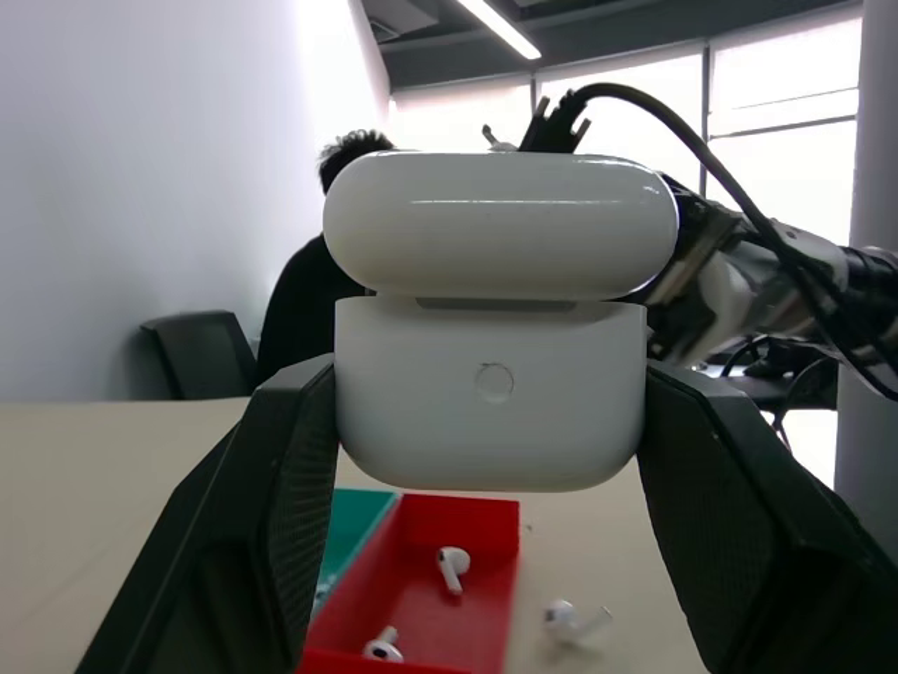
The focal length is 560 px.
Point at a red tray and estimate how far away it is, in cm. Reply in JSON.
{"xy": [394, 586], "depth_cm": 33.2}
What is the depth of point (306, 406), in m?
0.078
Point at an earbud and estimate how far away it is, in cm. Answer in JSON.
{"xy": [453, 560], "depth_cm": 34.1}
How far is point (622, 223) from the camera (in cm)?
7.7
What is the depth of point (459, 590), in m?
0.326
